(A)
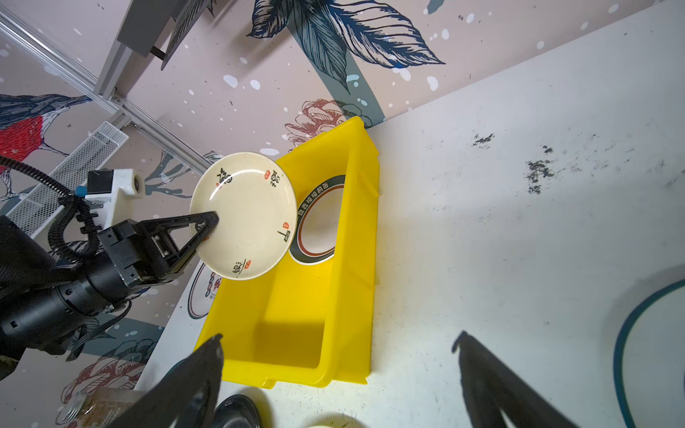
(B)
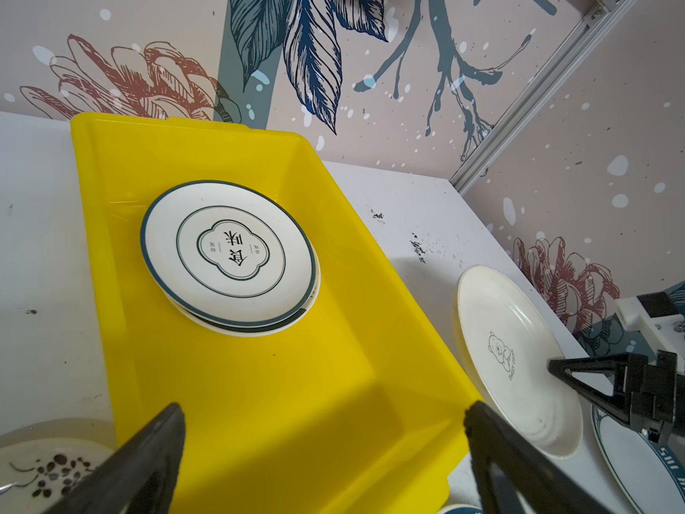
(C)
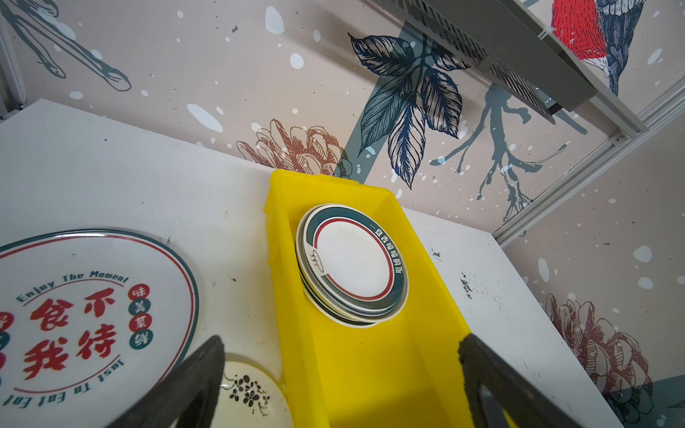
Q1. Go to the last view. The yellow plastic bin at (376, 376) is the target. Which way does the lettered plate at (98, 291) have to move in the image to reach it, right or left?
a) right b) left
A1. a)

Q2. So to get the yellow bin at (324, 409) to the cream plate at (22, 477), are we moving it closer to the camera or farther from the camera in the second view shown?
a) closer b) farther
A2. a)

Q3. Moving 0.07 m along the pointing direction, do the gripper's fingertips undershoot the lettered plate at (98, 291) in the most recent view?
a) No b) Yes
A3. b)

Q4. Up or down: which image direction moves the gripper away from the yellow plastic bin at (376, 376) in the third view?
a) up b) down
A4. a)

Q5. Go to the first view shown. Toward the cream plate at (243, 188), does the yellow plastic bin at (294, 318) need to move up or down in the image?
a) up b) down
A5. a)

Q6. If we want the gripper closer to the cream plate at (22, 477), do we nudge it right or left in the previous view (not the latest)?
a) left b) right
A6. a)

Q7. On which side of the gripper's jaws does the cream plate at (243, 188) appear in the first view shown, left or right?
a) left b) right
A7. a)

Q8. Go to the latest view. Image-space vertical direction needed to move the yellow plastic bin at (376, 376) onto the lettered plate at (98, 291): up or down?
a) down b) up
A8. b)

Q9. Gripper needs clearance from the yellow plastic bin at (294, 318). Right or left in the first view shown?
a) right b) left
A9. a)

